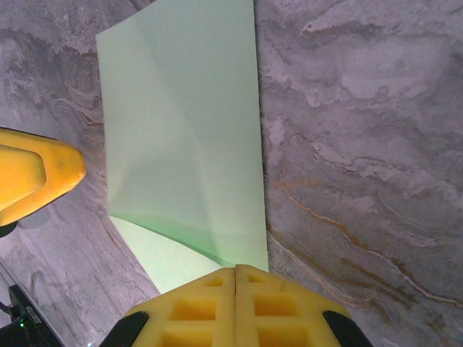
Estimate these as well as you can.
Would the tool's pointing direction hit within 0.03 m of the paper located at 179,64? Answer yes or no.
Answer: No
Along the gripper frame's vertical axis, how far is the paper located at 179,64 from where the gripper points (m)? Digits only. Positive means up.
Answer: 0.063
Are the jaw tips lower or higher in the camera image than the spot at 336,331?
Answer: Higher
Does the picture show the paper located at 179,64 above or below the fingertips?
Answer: Above
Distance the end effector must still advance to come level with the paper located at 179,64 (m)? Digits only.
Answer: 0.062
